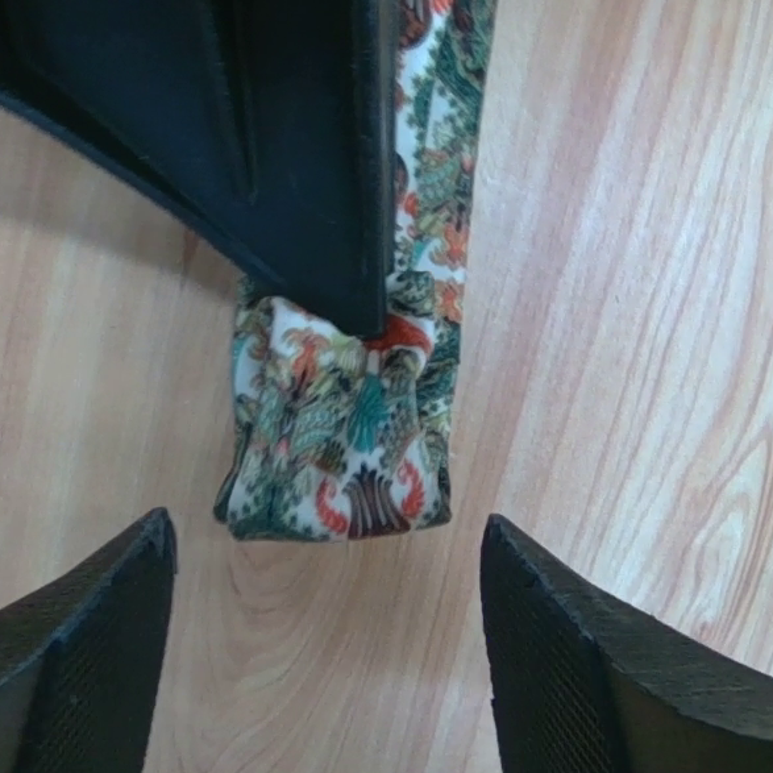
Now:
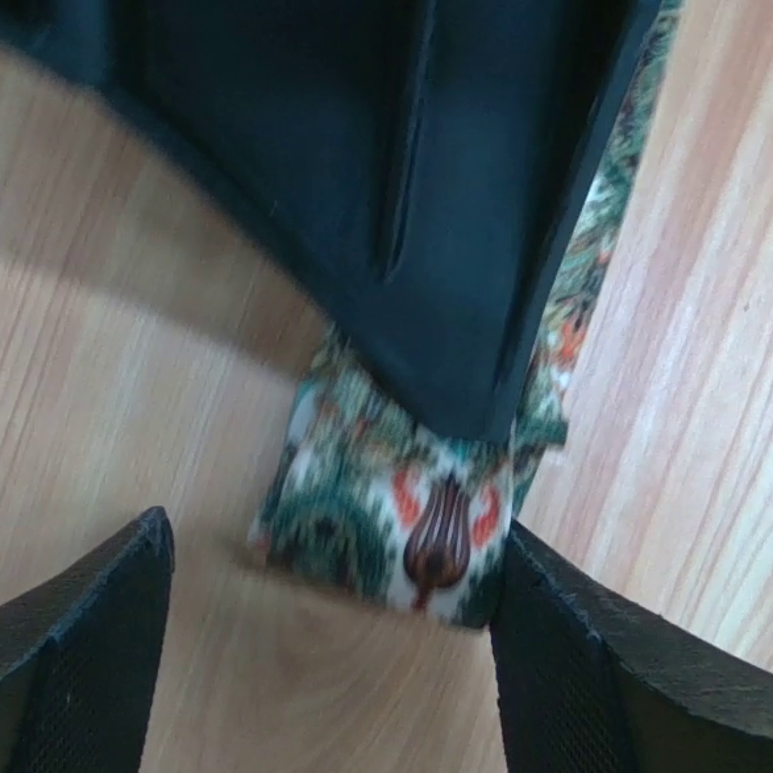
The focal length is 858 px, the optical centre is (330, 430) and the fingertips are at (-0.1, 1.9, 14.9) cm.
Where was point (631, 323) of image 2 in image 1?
[509, 328]
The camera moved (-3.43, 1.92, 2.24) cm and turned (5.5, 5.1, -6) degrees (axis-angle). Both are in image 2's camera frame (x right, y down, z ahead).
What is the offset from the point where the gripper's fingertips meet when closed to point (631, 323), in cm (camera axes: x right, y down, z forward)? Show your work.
In image 1: (509, 328)
Lens distortion: small
With the camera's turn undone = (509, 328) rotated by (-5.5, -5.1, 6) degrees = (435, 427)
Shift in x = 435 - 631 = -196 px
Pixels from centre = 435 - 330 = 105 px
Depth = (focal length · move right - pixels from centre · move ahead) / shift = (858 · (-3.43) - 105 · 2.24) / (-196) = (-2942.94 - 235.2) / (-196) = -3178.14 / (-196) = 16.2 cm
Right of the camera = (x - centre x) · depth / focal length = (631 - 330) · 16.2 / 858 = 5.7 cm
Down from the camera = (y - centre y) · depth / focal length = (323 - 430) · 16.2 / 858 = -2.0 cm
Offset = (right, down, depth) - fingertips = (5.7, -2.0, 16.2) - (-0.1, 1.9, 14.9) = (5.8, -3.9, 1.3) cm
Between the fingers? no
